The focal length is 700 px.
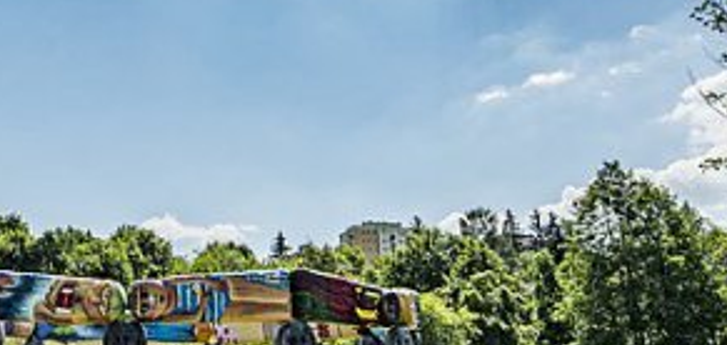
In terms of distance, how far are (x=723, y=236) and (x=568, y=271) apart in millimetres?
12377

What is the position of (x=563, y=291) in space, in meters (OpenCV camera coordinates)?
(15.30, 9.70, 62.41)

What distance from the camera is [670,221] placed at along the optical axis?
53121mm

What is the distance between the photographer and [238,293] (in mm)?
12368

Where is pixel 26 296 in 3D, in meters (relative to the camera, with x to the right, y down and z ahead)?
(-6.42, 2.36, 12.16)

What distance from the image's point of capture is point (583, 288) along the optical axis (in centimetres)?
5303

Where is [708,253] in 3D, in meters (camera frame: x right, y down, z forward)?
(22.81, 5.63, 55.43)

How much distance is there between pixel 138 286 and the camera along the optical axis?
12166 mm

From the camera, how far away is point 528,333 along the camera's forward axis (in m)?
57.5

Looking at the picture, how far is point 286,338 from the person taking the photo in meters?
12.0

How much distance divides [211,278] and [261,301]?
105cm

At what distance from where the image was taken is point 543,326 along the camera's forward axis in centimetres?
6199

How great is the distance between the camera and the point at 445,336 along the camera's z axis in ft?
159

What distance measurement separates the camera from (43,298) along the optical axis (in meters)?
12.2

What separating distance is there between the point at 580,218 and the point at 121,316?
151 feet

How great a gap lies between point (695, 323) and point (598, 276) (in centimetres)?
590

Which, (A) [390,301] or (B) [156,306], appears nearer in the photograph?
(B) [156,306]

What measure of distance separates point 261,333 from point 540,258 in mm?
51146

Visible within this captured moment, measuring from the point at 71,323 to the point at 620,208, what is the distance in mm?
45733
